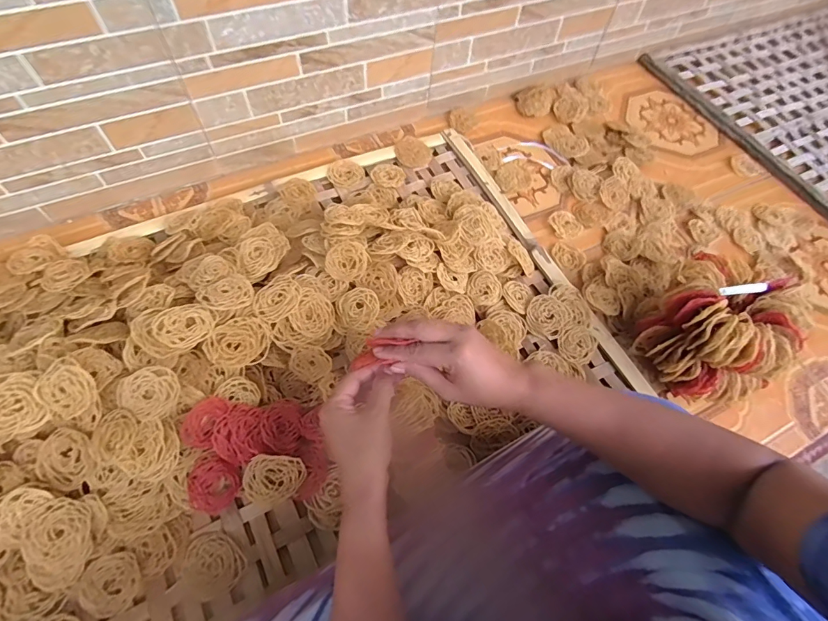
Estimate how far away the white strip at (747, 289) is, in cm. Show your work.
Opposite edges: (718, 292), (769, 286)
Actual size ≈ 6.3 cm
Apparent size = √((769 - 718)² + (292 - 286)²) = 51 px
Focal length ≈ 430 px
Depth = focal length × actual size / apparent size = 430 × 6.3 / 51 = 53.1 cm
